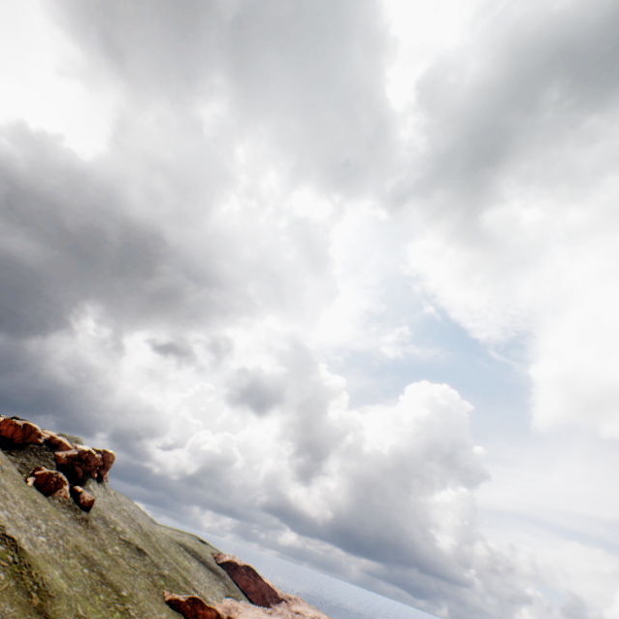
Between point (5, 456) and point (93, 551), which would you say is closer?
point (93, 551)

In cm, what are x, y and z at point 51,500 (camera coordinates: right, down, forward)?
(-4771, 3533, 5742)

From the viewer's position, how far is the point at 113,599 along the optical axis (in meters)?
45.0

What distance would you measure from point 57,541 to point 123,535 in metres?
23.7

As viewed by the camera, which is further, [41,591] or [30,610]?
[41,591]

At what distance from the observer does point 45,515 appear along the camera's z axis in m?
50.9

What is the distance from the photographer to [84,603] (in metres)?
38.3

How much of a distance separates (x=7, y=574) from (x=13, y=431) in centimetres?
4527

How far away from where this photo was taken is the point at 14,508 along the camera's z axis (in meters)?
43.1

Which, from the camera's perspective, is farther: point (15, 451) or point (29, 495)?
point (15, 451)

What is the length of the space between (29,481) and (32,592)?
3373 centimetres

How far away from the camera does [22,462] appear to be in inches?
2391

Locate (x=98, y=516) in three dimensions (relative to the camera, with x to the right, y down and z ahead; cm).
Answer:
(-4383, 4304, 6438)

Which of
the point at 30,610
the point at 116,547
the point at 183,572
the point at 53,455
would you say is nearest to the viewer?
the point at 30,610

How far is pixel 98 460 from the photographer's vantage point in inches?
2916

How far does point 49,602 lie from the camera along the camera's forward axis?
32743 millimetres

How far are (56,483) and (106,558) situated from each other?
58.4 feet

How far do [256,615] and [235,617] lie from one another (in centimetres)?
808

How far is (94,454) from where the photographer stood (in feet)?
242

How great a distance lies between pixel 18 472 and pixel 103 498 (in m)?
22.6

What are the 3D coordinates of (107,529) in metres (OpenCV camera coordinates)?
(-41.35, 44.93, 63.35)

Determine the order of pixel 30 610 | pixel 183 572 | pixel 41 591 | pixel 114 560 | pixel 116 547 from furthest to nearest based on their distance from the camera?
pixel 183 572, pixel 116 547, pixel 114 560, pixel 41 591, pixel 30 610

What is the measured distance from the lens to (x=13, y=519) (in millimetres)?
40208
